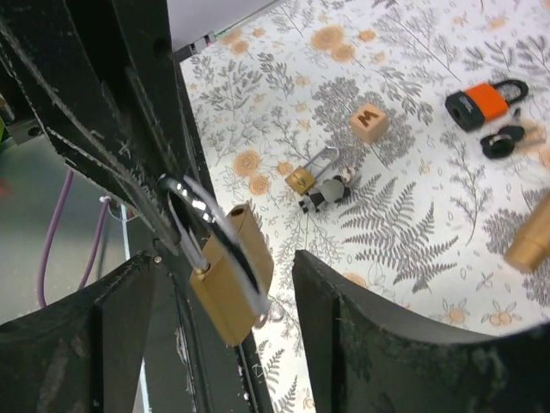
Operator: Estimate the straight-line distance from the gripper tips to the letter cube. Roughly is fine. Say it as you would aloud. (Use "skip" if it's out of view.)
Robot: Three hundred thirty-eight millimetres
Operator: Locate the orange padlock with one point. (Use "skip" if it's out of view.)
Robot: (478, 103)
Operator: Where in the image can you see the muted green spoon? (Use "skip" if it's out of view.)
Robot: skip
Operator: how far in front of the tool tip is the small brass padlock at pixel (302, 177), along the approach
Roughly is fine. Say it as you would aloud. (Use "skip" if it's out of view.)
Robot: Two hundred thirty-eight millimetres
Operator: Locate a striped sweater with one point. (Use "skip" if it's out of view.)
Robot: skip
